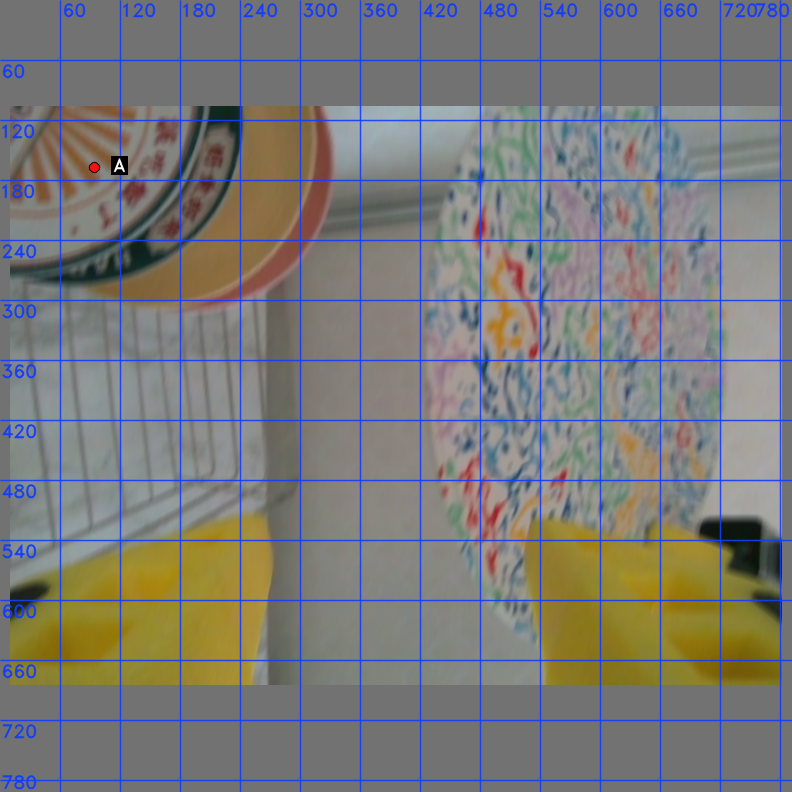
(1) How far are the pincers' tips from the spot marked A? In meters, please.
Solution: 0.232 m.
